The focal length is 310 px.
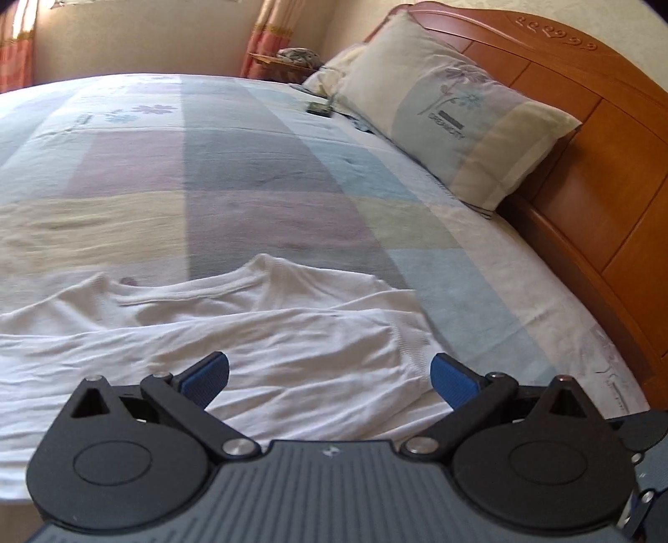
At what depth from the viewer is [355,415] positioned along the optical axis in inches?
8.04

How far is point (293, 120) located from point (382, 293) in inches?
23.57

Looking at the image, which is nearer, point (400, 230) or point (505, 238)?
point (400, 230)

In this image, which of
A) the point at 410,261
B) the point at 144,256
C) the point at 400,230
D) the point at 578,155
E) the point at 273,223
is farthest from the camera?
the point at 578,155

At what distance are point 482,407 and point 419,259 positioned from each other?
0.35 metres

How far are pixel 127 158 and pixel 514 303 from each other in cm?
62.3

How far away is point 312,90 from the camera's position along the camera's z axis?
1.14 meters

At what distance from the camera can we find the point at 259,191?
1.294 feet

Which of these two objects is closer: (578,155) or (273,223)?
(273,223)

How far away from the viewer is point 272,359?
219 mm

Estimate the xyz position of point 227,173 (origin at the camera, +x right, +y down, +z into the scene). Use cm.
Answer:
(-14.6, -15.4, 40.5)

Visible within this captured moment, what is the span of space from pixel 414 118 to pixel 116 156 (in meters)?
0.65

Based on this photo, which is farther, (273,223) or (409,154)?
(409,154)

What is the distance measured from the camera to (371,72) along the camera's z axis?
2.446 feet

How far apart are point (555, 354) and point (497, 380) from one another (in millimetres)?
383

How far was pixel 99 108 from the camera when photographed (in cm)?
48.1

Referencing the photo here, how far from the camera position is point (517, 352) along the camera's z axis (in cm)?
33.4

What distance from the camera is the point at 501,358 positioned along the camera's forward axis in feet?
1.04

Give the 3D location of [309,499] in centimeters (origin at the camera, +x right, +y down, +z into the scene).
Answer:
(-0.4, 3.7, 4.3)

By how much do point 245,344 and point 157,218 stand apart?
18.6 centimetres

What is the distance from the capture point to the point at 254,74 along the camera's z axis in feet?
5.55

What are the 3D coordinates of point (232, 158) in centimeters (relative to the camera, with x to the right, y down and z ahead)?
(-15.3, -19.2, 44.2)

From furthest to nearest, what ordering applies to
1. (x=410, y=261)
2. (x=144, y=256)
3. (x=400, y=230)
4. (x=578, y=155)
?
(x=578, y=155), (x=400, y=230), (x=410, y=261), (x=144, y=256)
